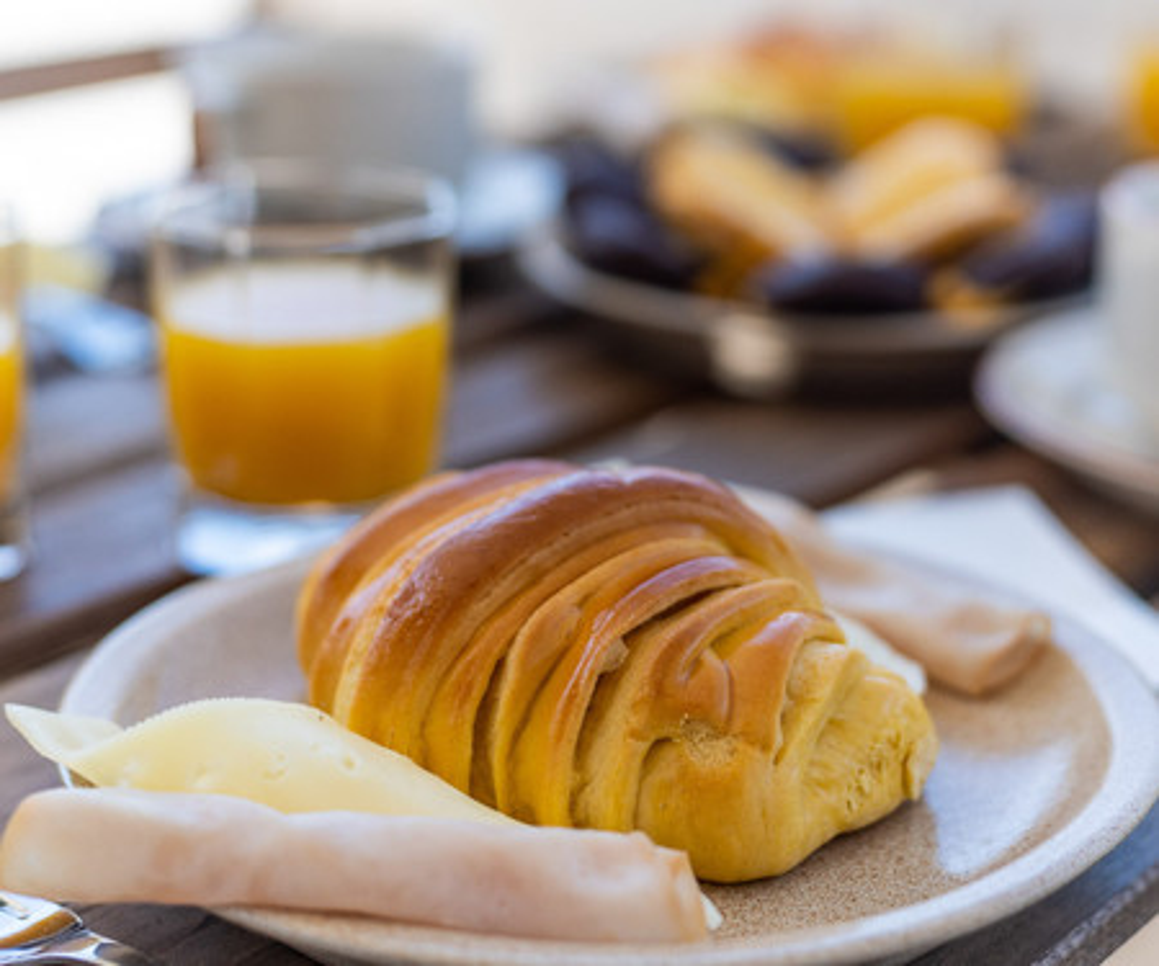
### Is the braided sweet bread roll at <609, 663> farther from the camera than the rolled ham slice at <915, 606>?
no

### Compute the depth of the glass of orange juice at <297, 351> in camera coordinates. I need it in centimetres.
66.4 cm

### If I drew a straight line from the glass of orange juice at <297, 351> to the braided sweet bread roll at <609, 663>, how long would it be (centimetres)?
19.4 cm

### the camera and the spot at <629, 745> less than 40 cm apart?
no

